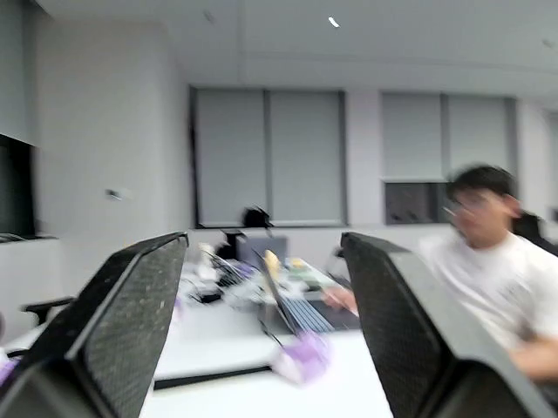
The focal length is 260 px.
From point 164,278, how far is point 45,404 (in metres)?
0.041

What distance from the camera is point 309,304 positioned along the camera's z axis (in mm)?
971

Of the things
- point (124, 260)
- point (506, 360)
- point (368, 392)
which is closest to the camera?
point (506, 360)

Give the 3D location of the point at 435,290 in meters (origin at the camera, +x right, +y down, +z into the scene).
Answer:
(0.039, 0.016, 0.063)

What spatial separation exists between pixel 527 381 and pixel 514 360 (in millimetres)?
961

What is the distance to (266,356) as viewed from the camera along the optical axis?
25.19 inches

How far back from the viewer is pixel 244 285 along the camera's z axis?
4.152 feet

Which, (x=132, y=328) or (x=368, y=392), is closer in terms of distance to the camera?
(x=132, y=328)

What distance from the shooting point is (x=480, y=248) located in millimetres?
895

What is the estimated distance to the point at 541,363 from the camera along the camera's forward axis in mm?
676

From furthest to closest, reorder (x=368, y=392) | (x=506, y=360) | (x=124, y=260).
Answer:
(x=368, y=392)
(x=124, y=260)
(x=506, y=360)

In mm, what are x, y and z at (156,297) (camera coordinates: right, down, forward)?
(-34, 22, 79)

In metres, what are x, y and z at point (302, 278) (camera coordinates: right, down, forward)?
(0.167, 0.278, 1.365)

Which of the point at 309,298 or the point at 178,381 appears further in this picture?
the point at 309,298

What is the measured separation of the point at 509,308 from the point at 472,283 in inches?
4.51

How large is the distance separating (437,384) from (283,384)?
0.562 metres

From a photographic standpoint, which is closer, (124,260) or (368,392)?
(124,260)

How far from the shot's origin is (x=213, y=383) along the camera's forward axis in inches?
21.37

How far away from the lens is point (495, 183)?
822mm

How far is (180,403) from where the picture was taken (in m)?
0.485

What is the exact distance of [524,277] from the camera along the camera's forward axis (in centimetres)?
80.2

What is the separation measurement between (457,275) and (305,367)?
0.718 meters

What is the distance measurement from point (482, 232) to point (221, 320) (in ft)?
2.940
